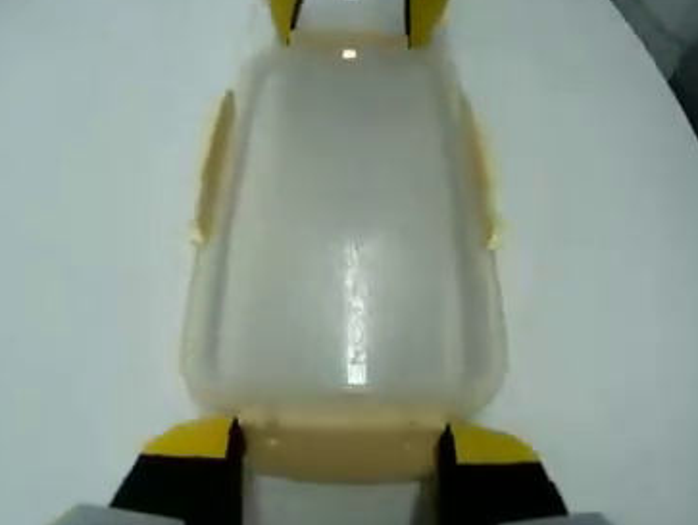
From the viewpoint of this photo, the white worktop located at <2, 239> is 15.4cm away.
The scene depth at the point at <681, 283> is 15.5cm.
A straight line from the point at <598, 502> to the white worktop located at <2, 239> would be 30.1cm long.
The point at <104, 218> lies at roughly 15.9cm from the camera.
